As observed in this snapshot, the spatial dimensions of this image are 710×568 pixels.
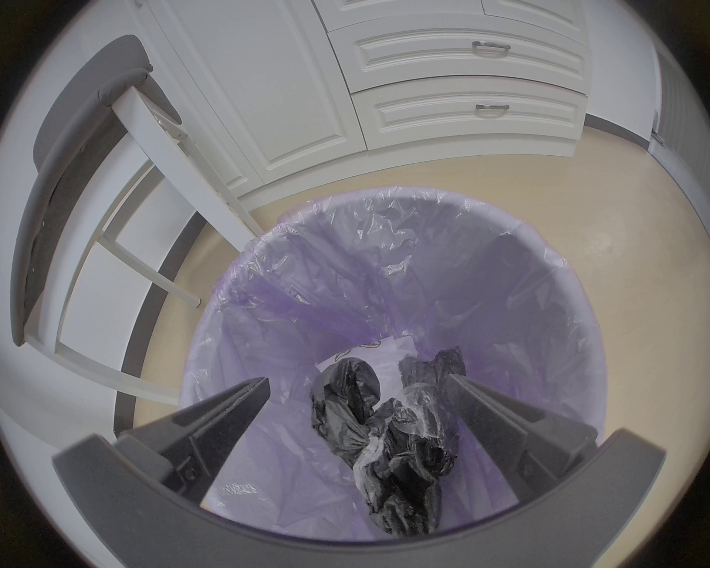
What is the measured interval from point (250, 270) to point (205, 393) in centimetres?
9.6

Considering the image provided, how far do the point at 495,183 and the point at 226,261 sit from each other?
89.5cm

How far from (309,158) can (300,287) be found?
0.60m

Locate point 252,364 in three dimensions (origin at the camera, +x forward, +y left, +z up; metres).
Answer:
(0.136, 0.082, -0.064)

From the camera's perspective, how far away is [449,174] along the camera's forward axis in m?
0.49

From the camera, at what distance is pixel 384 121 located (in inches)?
17.74

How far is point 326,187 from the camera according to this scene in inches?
25.48

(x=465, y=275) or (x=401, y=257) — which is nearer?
(x=465, y=275)

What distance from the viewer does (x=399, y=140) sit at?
0.50 meters

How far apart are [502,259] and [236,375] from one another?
19.2 cm

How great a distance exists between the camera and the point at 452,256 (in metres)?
0.12

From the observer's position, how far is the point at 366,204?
132 millimetres

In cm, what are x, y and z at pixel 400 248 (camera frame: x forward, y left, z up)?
(13.8, -3.4, 2.7)

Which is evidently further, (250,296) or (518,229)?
(250,296)

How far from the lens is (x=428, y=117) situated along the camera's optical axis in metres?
0.42

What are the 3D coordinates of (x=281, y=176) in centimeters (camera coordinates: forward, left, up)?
(62.0, 26.7, 39.7)

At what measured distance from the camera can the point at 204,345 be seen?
11.1 centimetres

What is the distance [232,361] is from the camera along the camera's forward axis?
123 mm

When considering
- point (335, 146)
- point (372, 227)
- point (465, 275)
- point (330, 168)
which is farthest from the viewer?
point (330, 168)

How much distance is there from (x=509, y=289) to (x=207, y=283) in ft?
2.62

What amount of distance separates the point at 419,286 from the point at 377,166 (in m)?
0.60

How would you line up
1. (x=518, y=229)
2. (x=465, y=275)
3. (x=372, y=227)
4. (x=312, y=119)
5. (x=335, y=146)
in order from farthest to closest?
1. (x=335, y=146)
2. (x=312, y=119)
3. (x=372, y=227)
4. (x=465, y=275)
5. (x=518, y=229)
